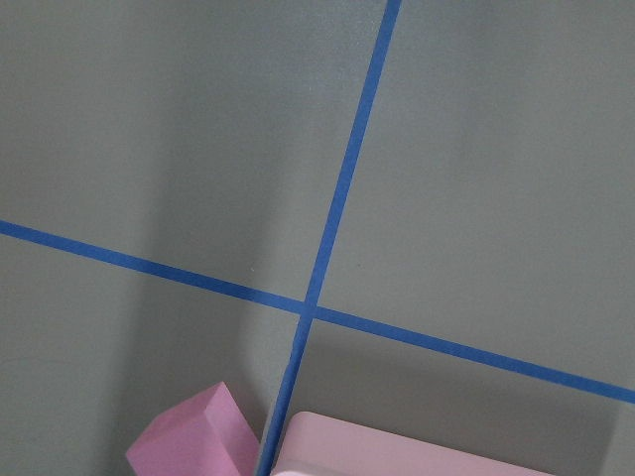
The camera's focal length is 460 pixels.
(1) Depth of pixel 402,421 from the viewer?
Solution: ~14.1 inches
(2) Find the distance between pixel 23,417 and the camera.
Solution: ~14.3 inches
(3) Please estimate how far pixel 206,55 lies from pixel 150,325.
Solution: ~8.3 inches
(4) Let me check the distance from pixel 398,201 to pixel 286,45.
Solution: ~5.7 inches
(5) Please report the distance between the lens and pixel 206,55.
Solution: ~13.4 inches
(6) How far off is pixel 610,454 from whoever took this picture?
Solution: ~14.1 inches
